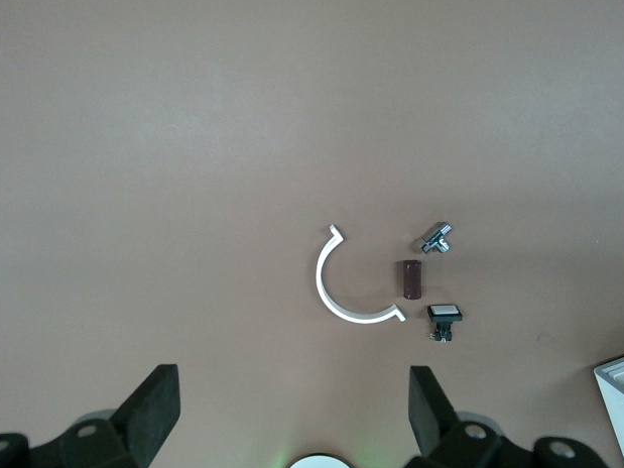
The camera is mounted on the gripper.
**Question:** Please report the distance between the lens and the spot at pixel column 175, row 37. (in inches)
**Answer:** 23.8 inches

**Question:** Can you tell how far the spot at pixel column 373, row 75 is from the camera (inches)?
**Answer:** 23.6 inches

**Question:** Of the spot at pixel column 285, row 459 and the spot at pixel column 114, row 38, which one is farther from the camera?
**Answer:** the spot at pixel column 285, row 459

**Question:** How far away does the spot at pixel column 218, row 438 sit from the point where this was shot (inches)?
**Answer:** 29.1 inches

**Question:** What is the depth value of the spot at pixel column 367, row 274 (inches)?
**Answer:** 26.0 inches

